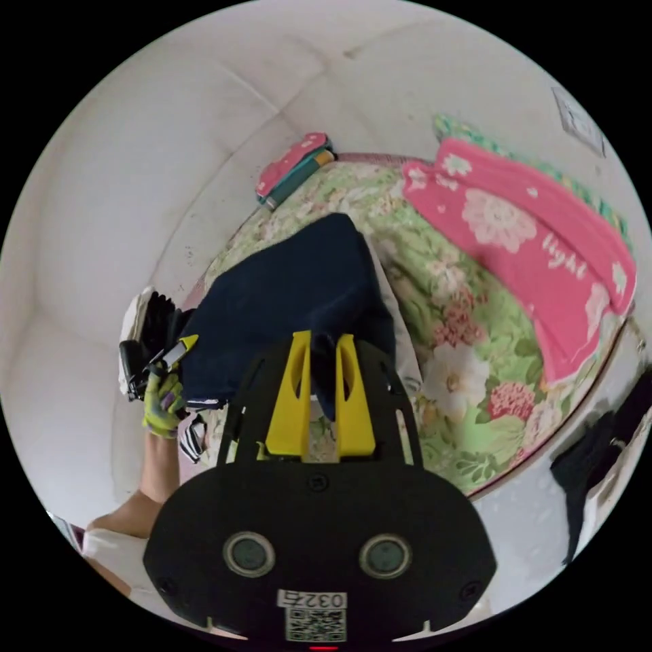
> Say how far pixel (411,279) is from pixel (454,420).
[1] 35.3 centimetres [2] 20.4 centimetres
2
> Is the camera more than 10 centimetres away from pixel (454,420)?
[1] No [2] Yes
2
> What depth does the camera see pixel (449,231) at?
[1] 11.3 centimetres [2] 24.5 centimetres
2
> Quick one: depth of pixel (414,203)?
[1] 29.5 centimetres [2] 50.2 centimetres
1
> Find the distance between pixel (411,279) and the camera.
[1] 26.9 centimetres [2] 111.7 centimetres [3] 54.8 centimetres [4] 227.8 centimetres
1
